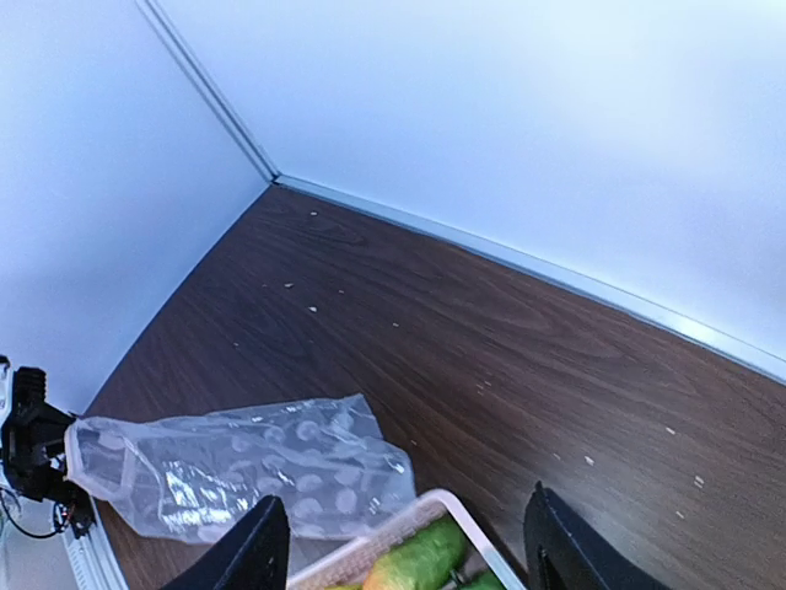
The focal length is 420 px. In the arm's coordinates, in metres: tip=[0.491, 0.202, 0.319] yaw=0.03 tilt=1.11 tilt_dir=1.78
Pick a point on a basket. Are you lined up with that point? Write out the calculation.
Basket: pixel (350, 562)
Spot straight below the gripper: (525, 548)
Offset right in the image ≈ -0.143 m
Offset up in the image ≈ -0.006 m
Image right, in the arm's axes = (cos(yaw), sin(yaw)) = (cos(0.03), sin(0.03)) = (1.000, 0.030)
Image up, in the arm's axes = (-sin(yaw), cos(yaw)) = (-0.030, 1.000)
Move = offset right × image right + offset up × image up = -0.143 × (1.000, 0.030) + (-0.006) × (-0.030, 1.000) = (-0.143, -0.010) m
New position = tip + move = (0.491, 0.202) + (-0.143, -0.010) = (0.348, 0.192) m
Distance to move = √((-0.143)² + (-0.010)²) = 0.143 m
Lined up (within 0.02 m)? 0.143 ≥ 0.02, so no
